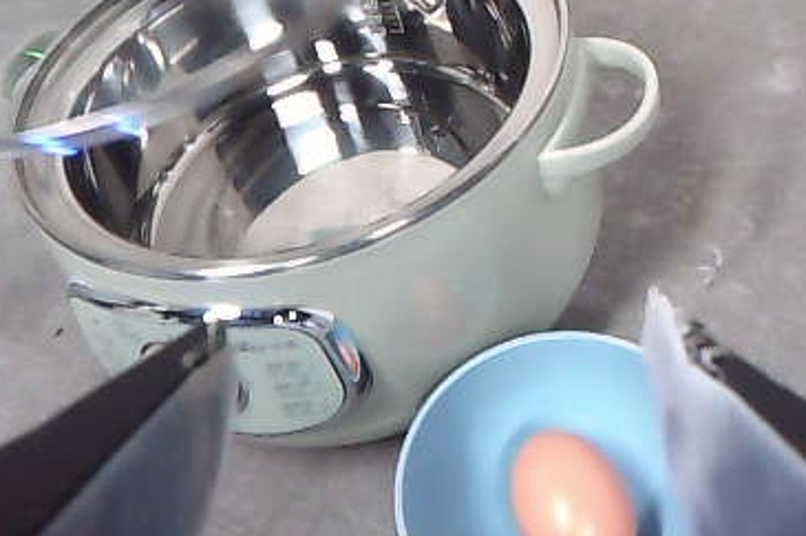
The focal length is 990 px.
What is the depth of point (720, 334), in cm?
44.3
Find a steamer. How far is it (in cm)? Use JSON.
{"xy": [389, 263], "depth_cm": 34.8}
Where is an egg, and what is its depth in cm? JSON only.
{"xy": [575, 508], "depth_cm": 35.9}
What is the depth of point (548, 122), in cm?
37.4
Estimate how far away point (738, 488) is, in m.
0.10
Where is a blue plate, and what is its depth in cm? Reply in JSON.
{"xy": [464, 451], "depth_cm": 38.8}
